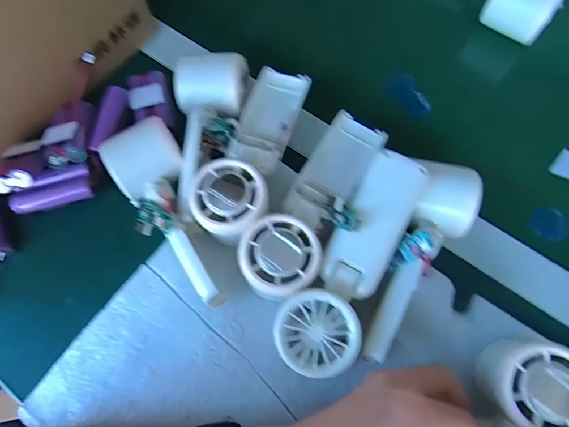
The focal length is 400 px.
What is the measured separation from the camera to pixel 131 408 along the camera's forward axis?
11.34 inches

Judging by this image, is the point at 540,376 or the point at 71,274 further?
the point at 71,274

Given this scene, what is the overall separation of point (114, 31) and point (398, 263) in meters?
0.325

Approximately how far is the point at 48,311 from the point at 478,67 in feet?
1.651

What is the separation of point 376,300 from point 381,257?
0.031 m

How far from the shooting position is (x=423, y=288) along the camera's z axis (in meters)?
0.311

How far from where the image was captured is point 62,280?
334 millimetres

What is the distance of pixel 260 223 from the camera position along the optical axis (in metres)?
0.279

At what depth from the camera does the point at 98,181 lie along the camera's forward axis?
1.148ft

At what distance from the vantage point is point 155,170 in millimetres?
315

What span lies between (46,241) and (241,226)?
191 millimetres

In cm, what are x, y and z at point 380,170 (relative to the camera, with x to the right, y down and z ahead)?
(7.0, -3.1, 28.8)

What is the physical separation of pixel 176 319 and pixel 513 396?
23.3 centimetres

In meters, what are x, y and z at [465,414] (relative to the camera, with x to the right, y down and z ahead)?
(0.107, 0.119, 0.238)

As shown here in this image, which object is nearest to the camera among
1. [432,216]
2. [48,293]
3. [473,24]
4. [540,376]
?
[540,376]

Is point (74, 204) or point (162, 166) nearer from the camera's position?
point (162, 166)

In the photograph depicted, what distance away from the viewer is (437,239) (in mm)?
301

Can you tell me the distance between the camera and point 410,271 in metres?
0.277

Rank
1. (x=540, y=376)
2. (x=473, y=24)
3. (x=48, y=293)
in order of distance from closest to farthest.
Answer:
(x=540, y=376)
(x=48, y=293)
(x=473, y=24)

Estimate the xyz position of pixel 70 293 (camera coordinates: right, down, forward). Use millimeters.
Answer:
(-181, 68, 331)

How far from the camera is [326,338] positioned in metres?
0.255

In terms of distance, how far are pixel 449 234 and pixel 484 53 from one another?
0.267 metres

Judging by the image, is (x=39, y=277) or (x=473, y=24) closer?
(x=39, y=277)
